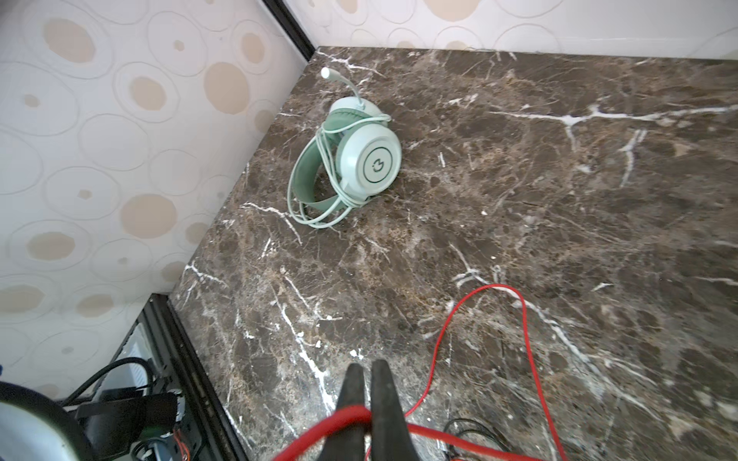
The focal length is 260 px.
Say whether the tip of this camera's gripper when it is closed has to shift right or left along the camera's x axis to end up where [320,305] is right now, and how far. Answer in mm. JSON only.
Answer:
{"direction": "left", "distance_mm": 75}

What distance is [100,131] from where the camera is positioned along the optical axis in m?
0.498

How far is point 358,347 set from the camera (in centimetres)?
36.2

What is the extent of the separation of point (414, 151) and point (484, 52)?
7.46 inches

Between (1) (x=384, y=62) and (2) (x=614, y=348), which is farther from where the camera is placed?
(1) (x=384, y=62)

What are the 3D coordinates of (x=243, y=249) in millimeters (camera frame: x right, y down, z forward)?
(-268, 44, 553)

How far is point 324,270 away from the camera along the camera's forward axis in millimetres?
433

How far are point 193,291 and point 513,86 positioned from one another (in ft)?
2.384

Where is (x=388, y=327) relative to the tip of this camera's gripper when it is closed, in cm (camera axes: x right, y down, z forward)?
(2.8, 7.7, 25.6)

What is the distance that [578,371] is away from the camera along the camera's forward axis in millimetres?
250

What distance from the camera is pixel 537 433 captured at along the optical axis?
24.9 cm

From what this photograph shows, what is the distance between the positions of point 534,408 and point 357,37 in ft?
2.217

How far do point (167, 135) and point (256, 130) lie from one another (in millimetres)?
202

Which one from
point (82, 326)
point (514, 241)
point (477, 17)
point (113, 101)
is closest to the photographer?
point (514, 241)

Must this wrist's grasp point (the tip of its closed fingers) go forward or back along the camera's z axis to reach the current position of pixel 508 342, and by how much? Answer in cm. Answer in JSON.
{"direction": "forward", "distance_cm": 18.9}

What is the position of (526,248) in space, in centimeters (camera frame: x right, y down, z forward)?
(18.5, 2.4, 30.4)

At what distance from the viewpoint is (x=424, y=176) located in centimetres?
40.0

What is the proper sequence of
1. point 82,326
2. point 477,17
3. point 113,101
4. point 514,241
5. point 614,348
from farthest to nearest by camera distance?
point 82,326
point 113,101
point 477,17
point 514,241
point 614,348

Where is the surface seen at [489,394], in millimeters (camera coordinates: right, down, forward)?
(129, 167, 276)

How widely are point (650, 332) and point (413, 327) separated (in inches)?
8.90

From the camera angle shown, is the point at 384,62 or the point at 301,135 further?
the point at 301,135

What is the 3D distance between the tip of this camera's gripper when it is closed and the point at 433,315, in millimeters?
255

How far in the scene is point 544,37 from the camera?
364 mm

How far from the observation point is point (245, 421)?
1.348 feet

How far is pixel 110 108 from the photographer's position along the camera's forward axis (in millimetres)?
495

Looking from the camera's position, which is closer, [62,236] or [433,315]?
[433,315]

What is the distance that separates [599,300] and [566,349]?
0.056m
